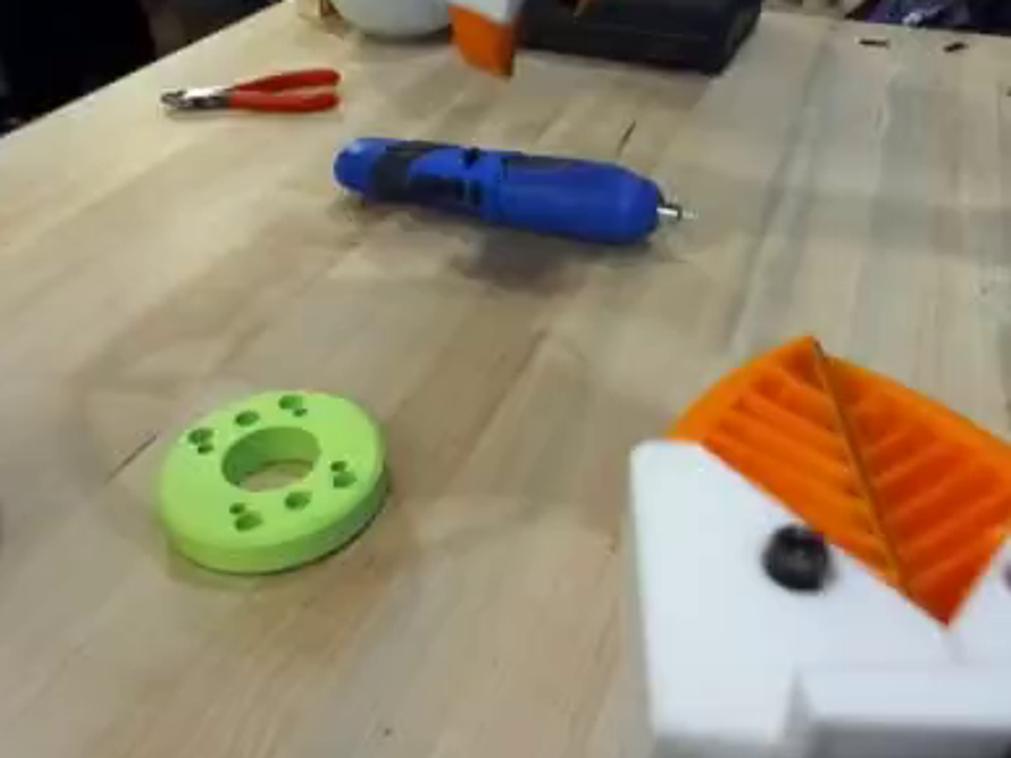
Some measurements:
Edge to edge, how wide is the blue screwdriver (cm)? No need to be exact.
4 centimetres.
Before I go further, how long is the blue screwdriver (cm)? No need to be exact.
22 centimetres.
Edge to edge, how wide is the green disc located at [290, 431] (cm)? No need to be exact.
9 centimetres.
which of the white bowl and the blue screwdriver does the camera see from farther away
The white bowl.
